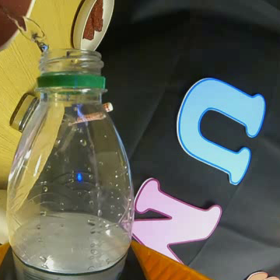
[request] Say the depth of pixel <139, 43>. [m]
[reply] 0.78 m from the camera.
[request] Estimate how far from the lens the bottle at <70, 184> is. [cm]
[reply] It's 9 cm away.
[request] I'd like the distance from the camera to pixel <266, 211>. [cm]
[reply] I'd say 75 cm.
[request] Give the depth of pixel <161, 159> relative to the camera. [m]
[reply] I'd say 0.72 m.
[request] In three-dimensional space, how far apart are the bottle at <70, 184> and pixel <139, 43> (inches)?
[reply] Best guess: 31 in.
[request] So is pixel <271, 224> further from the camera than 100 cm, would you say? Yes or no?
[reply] no
